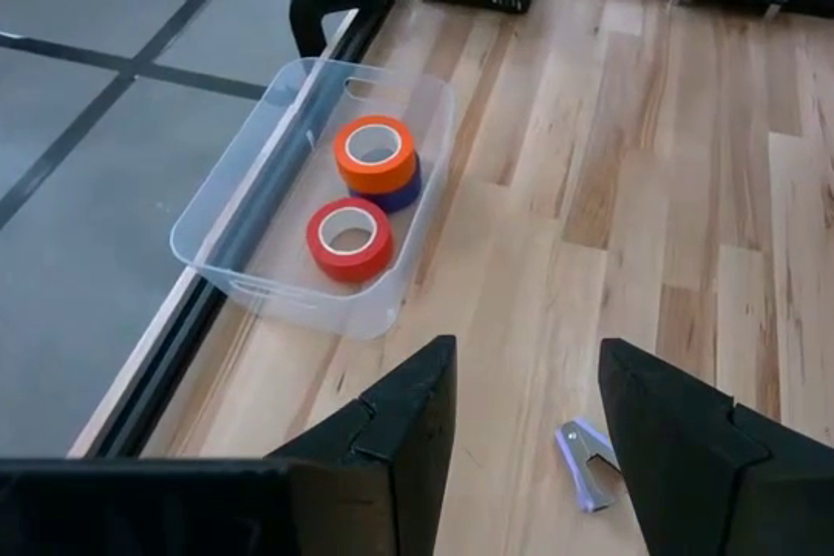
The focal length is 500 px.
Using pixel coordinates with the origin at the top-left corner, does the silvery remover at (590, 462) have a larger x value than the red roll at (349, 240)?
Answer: Yes.
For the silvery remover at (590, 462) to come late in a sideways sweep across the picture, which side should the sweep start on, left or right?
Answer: Left.
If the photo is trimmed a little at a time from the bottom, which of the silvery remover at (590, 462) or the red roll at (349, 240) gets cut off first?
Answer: The silvery remover.
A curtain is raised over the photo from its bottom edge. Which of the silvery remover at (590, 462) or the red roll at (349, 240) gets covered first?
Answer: The silvery remover.
